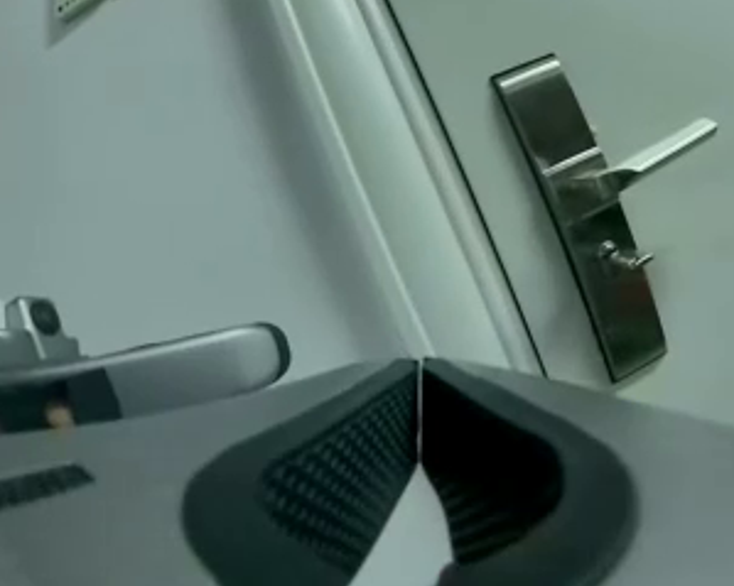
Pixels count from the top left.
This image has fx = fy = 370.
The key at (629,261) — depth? It's about 300 millimetres away.
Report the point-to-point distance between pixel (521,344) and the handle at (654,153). roughly 212 millimetres
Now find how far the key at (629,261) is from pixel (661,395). approx 171 millimetres
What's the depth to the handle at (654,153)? 229 millimetres.
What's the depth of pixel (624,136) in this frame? I'd say 282 millimetres.
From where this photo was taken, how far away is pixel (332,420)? Around 84 millimetres.
